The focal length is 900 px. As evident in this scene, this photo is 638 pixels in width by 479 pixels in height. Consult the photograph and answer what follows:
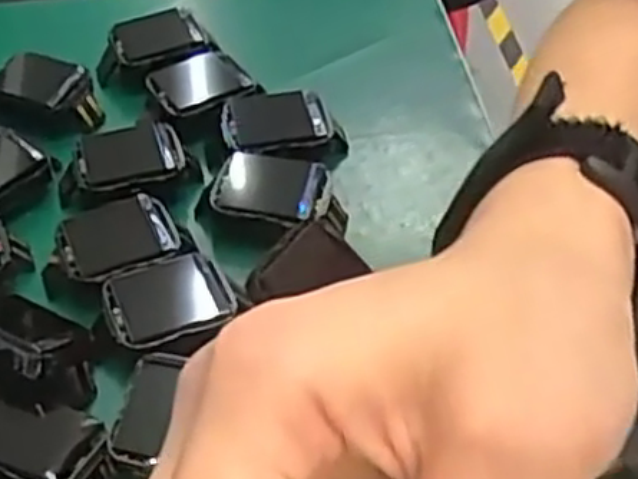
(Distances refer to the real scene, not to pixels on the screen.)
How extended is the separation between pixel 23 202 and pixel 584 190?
0.683 feet

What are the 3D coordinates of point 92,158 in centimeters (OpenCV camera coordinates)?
(-8.6, -3.1, 33.6)

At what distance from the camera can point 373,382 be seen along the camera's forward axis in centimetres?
14.9

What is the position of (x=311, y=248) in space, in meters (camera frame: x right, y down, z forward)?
(-0.003, 0.003, 0.301)

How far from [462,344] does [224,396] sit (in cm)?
4.0

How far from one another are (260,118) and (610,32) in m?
0.130

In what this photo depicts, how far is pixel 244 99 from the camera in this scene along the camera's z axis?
1.191ft

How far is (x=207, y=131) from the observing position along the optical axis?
366 millimetres

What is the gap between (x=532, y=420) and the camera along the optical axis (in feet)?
0.475

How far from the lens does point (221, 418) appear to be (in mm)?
143

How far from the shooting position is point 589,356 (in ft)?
0.531

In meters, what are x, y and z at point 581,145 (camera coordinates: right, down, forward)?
(0.060, -0.021, 0.225)

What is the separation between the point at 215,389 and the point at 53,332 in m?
0.151

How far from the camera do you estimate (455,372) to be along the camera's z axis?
0.149m

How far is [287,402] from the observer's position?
0.144 m

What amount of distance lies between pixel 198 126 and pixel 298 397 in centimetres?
23.5

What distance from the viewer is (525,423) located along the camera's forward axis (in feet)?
0.473

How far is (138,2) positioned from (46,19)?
4.7 cm
